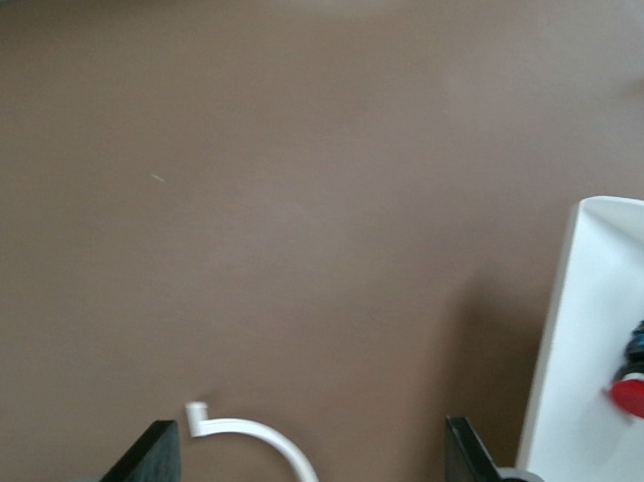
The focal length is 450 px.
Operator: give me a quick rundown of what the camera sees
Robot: A mostly empty brown surface fills the view, with a curved white piece near the bottom between two dark gripper fingers. On the right, a white open container is partly in frame with a red and dark item inside.
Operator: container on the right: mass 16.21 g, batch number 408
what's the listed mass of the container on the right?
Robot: Its listed mass is 16.21 g.
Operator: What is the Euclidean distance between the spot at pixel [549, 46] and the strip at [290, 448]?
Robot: 61.3 centimetres
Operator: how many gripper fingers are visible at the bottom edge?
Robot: Two gripper fingers are visible.
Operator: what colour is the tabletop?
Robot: The tabletop is brown.
